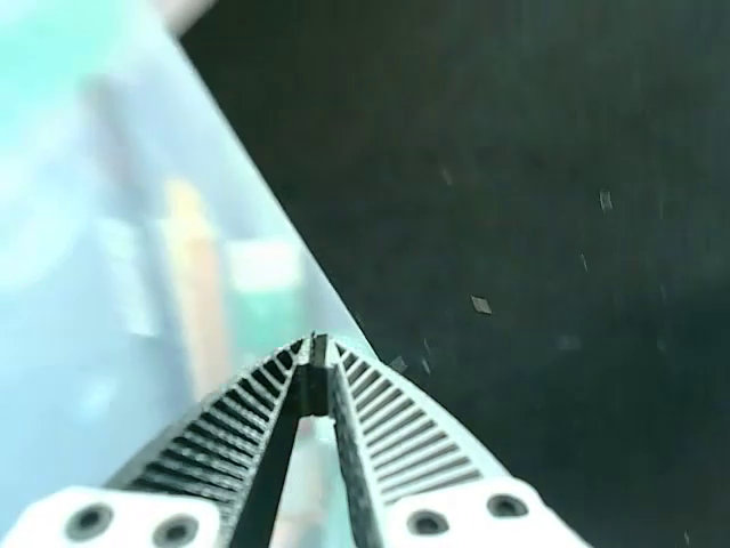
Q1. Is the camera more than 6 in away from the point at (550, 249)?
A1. Yes.

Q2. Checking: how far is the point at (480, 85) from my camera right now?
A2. Approx. 12.6 in.

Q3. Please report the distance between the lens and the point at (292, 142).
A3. Approx. 14.3 in.

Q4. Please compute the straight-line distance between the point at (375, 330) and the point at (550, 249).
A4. Approx. 3.9 in.

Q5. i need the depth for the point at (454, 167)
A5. Approx. 11.9 in.

